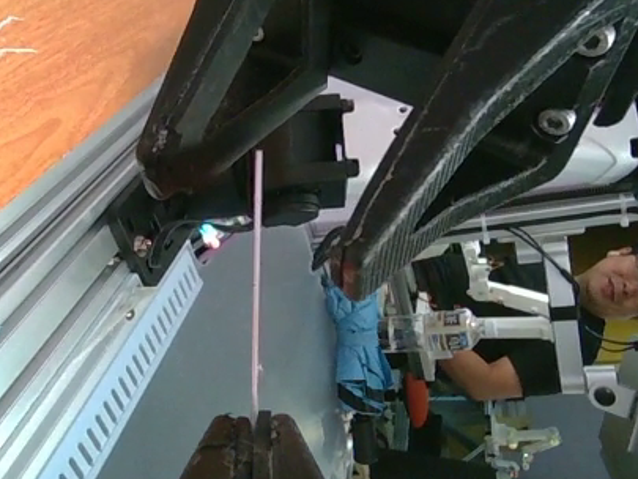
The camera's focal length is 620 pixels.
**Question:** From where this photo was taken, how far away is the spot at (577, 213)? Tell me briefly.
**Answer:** Close to 73.6cm.

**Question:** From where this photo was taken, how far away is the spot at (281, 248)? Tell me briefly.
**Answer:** Close to 72.7cm.

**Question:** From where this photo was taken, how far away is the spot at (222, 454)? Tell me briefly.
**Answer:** Close to 7.7cm.

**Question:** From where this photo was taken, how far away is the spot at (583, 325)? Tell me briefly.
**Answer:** Close to 82.4cm.

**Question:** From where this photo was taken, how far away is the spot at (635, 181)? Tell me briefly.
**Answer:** Close to 44.3cm.

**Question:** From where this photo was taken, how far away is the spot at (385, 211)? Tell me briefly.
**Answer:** Close to 10.0cm.

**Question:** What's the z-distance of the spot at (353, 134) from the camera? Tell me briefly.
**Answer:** Somewhere near 44.2cm.

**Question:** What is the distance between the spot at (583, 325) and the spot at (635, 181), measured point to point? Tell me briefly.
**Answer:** Approximately 42.6cm.

